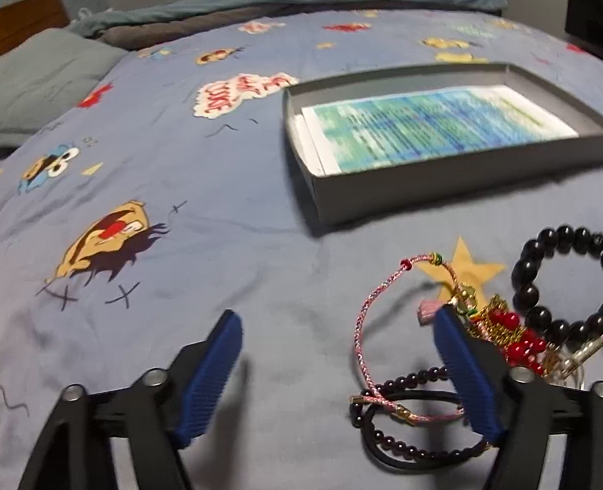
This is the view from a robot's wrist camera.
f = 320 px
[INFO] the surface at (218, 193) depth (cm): 24.2
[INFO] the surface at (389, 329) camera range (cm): 14.4
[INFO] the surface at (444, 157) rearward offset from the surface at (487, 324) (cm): 2.8
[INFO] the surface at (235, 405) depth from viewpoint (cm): 12.9
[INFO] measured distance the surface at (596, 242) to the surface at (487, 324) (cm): 10.3
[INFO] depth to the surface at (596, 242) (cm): 13.6
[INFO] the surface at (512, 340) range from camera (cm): 12.8
